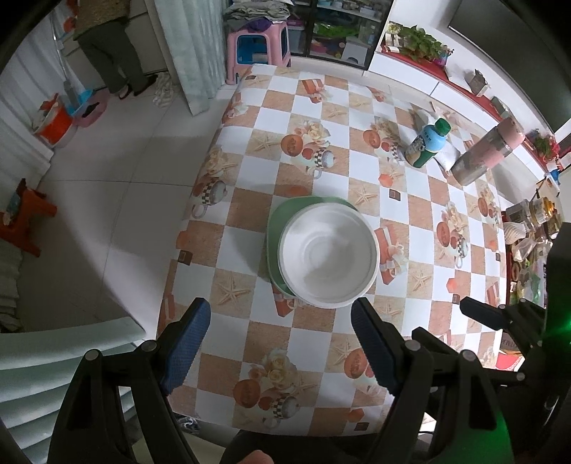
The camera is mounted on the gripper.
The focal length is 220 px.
The nearer to the camera, of the surface at (x=385, y=70) and the surface at (x=327, y=133), is the surface at (x=327, y=133).
The nearer to the camera, of the surface at (x=367, y=156) and the surface at (x=309, y=299), is the surface at (x=309, y=299).
The nearer to the camera, of the surface at (x=438, y=361) and the surface at (x=237, y=113), is the surface at (x=438, y=361).
Measured from the camera, the surface at (x=258, y=420) is twenty-six centimetres away.
Measured in 3D, the distance from the surface at (x=367, y=156) to the surface at (x=309, y=299) is twenty-nine centimetres.
